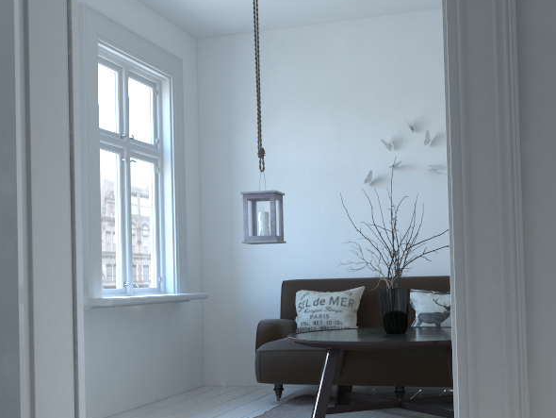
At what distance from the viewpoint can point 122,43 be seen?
555 cm

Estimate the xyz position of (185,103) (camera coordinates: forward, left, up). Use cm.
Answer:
(661, 73, 83)

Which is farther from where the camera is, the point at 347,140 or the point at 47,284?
the point at 347,140

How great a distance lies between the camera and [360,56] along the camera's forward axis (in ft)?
21.2

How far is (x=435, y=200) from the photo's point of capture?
6.20 m

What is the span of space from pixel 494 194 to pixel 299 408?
3437 mm

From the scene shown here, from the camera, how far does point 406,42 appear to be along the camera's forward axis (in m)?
6.35

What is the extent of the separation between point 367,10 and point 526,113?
4303 millimetres

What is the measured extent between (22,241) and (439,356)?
3.24m

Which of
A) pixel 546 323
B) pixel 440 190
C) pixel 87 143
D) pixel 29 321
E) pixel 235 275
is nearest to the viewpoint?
pixel 546 323

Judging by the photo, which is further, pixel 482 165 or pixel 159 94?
pixel 159 94

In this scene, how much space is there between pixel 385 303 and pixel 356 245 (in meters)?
1.49

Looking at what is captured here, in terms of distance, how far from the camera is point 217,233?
6.72 m

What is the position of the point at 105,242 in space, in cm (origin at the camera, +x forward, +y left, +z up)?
(545, 113, -22)

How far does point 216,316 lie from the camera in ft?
21.9

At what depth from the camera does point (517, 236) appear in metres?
2.11

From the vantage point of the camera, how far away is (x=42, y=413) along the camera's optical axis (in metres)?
2.60

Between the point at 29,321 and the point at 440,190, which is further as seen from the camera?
the point at 440,190

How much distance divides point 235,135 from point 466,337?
15.6 feet

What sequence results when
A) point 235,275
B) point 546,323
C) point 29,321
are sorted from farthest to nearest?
1. point 235,275
2. point 29,321
3. point 546,323

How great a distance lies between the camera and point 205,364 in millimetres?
6667

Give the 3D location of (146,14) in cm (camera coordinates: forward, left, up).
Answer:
(605, 94, 138)

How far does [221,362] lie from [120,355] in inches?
55.0
